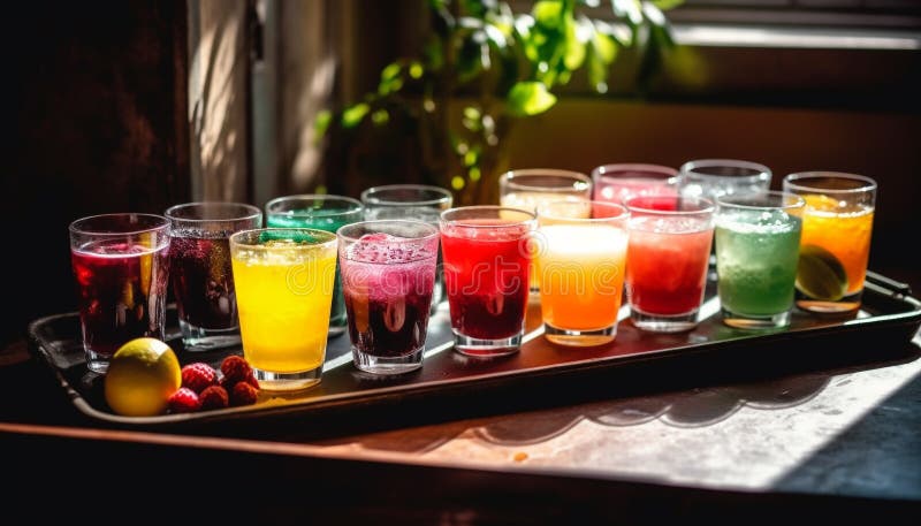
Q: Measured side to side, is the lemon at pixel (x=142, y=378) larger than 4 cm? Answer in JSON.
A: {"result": true}
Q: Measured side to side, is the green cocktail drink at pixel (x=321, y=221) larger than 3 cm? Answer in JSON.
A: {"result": true}
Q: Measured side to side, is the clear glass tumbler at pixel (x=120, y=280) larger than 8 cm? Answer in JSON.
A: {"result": false}
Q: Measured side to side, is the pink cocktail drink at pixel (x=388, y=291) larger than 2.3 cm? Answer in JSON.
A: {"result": true}
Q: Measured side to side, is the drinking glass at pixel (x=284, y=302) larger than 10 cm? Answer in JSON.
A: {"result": false}
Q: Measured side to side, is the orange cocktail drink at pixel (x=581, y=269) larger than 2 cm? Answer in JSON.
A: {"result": true}
